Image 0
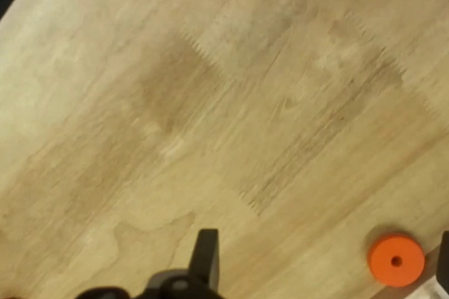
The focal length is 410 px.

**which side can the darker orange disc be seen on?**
right

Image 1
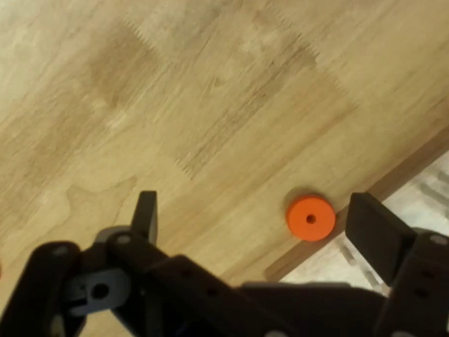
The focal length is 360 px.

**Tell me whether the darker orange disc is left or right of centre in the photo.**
right

